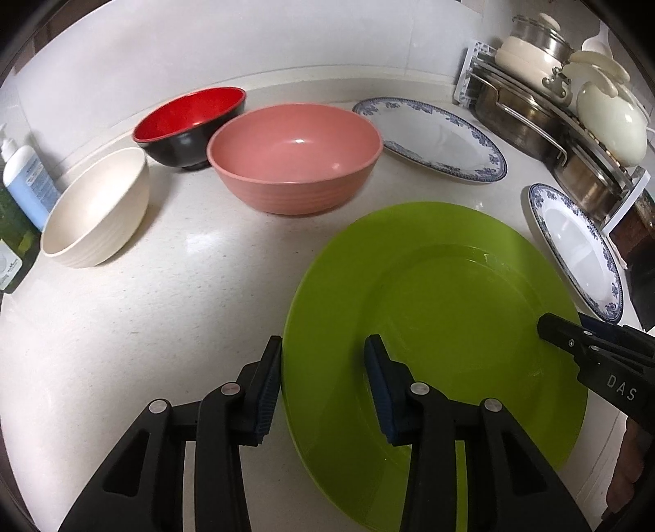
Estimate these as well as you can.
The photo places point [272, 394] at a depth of 3 in.
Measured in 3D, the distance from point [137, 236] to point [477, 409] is 10 in.
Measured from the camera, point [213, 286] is 6 in away.
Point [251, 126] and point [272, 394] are 8 in apart.
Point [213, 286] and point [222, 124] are 5 in apart.
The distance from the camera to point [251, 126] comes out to 7 in.
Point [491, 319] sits 5 in from the camera.
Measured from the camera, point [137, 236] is 7 in away.
